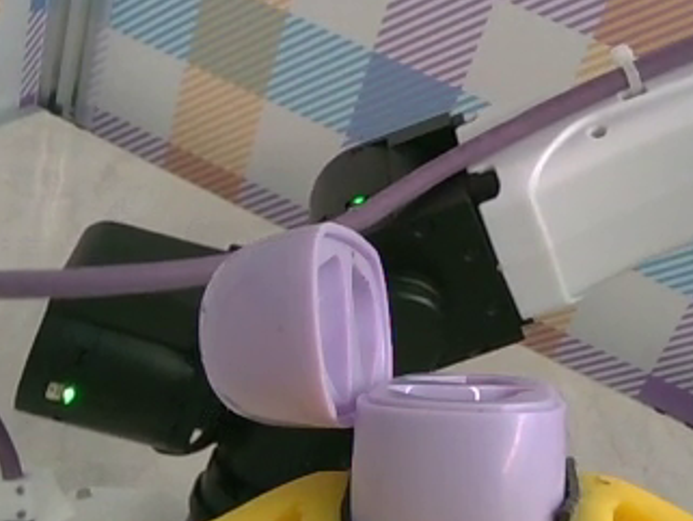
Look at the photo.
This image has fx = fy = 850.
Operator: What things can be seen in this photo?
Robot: There are two lavender plastic pieces, black machine parts with small green lights, a white arm section, a purple cable with a white tie, some yellow parts, a pale surface and a checked, striped pattern behind.
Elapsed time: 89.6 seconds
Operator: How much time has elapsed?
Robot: The elapsed time is 89.6 seconds.
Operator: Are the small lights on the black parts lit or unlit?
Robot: They are lit, glowing green.
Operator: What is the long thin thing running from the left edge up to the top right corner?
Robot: It is a purple cable.
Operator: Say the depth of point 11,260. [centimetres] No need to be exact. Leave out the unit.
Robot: 64
